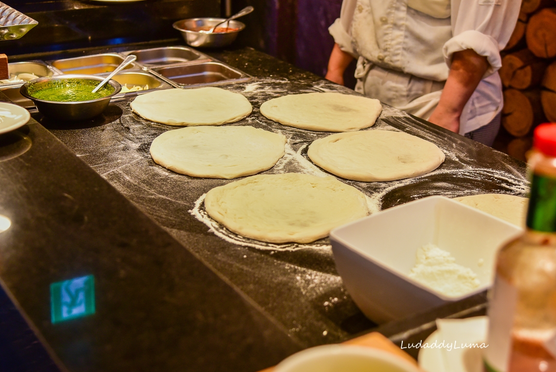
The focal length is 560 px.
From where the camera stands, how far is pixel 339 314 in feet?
3.79

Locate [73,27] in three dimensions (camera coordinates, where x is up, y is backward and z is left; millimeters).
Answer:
(879, -3108, 1139)

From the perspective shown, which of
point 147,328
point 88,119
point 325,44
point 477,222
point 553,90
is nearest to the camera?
point 147,328

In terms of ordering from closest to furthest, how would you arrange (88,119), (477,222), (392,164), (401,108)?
(477,222) → (392,164) → (88,119) → (401,108)

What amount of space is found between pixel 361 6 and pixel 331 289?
205 centimetres

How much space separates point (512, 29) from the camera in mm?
2533

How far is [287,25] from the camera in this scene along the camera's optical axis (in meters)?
4.59

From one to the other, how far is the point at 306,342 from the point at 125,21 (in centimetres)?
271

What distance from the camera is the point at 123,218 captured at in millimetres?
1179

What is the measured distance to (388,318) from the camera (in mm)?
1031

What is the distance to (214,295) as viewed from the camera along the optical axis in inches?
36.0

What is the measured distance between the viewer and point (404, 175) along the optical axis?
1.80m

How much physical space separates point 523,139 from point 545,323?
12.6 ft

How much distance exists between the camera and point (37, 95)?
2.20 meters

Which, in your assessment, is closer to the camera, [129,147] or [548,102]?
[129,147]

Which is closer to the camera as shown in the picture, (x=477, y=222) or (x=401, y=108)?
(x=477, y=222)

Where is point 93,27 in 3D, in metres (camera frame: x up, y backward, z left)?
(0.90, -3.18, 1.05)

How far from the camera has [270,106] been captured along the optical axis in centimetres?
238

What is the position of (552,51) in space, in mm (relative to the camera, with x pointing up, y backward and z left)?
(874, -3596, -1787)

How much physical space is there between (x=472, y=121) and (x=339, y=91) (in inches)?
26.8

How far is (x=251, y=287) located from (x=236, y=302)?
34 cm

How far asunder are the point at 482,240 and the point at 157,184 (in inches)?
39.6

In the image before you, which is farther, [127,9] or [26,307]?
[127,9]
